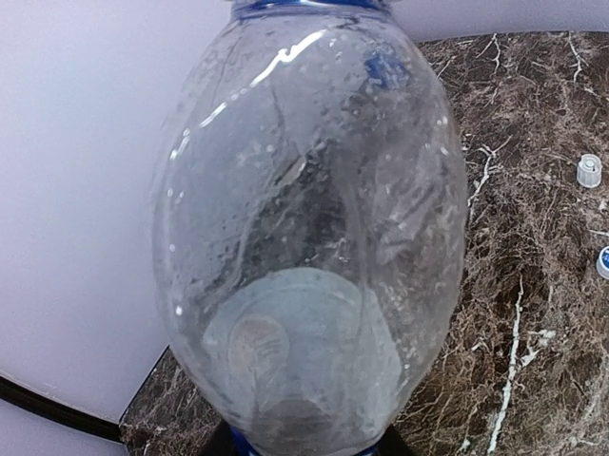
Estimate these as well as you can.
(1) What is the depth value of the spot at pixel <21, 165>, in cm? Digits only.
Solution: 36.8
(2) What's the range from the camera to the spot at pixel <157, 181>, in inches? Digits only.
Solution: 20.3
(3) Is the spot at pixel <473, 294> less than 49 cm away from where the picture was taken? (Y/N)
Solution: Y.
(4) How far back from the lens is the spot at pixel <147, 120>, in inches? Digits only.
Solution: 19.0
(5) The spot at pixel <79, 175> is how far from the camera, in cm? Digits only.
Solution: 43.2
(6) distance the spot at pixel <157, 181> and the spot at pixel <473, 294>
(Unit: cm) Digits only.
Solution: 49.3
